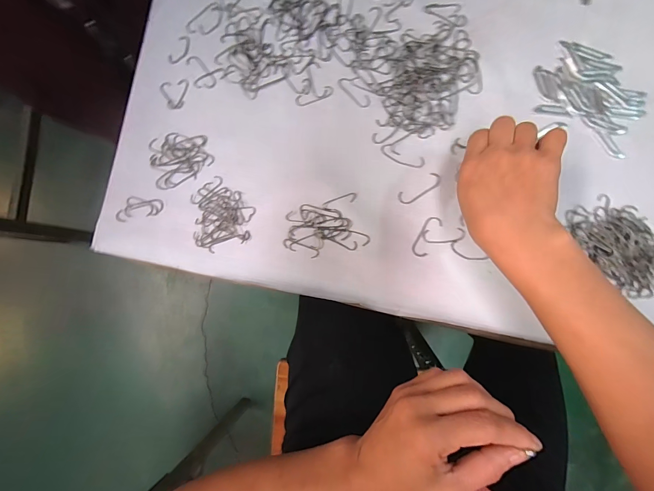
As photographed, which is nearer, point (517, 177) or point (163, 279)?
point (517, 177)

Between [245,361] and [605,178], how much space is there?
115.8cm

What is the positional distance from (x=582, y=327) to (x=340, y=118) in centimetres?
28.9

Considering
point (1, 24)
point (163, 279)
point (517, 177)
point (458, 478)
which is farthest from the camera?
point (163, 279)

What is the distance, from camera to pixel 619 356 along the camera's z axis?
194mm

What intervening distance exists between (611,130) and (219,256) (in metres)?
0.43

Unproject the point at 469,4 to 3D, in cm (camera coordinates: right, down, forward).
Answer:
(15.8, -26.6, 35.0)

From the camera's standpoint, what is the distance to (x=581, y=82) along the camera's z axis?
330 mm

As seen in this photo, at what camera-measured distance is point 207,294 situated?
112.4 cm

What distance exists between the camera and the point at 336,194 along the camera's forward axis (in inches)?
13.53

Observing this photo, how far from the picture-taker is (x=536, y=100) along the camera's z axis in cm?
33.4

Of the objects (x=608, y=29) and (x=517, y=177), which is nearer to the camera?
(x=517, y=177)

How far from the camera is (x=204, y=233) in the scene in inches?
13.89

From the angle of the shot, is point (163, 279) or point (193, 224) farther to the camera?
point (163, 279)

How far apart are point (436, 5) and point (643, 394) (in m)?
0.40

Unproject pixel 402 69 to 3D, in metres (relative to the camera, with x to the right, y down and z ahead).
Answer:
(0.083, -0.193, 0.348)

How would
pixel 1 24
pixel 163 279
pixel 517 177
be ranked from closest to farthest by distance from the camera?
pixel 517 177 < pixel 1 24 < pixel 163 279

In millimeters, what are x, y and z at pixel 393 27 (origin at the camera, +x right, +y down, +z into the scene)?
(75, -245, 356)

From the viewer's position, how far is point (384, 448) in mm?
219

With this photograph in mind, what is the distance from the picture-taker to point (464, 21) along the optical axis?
0.35 metres

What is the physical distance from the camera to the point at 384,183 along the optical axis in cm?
34.2

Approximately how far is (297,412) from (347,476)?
19.1 centimetres

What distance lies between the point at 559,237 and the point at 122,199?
16.61 inches
